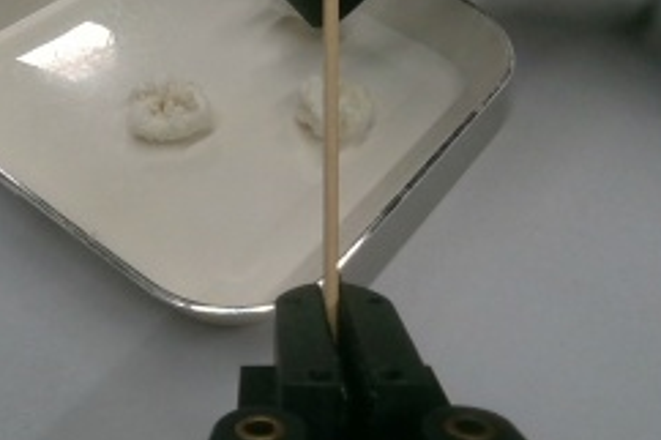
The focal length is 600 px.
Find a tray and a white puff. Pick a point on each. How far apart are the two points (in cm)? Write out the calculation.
Tray: pixel (17, 53), depth ~ 19.0 cm
White puff: pixel (170, 116), depth ~ 16.8 cm
Gap in the image plane ~ 6.0 cm
Depth gap = 19.0 - 16.8 = 2.2 cm
Distance = sqrt(gap in the image plane**2 + depth gap**2) = sqrt(6.0**2 + 2.2**2) = 6.4 cm
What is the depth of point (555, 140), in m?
0.193
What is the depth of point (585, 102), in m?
0.205
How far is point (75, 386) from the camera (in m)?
0.136
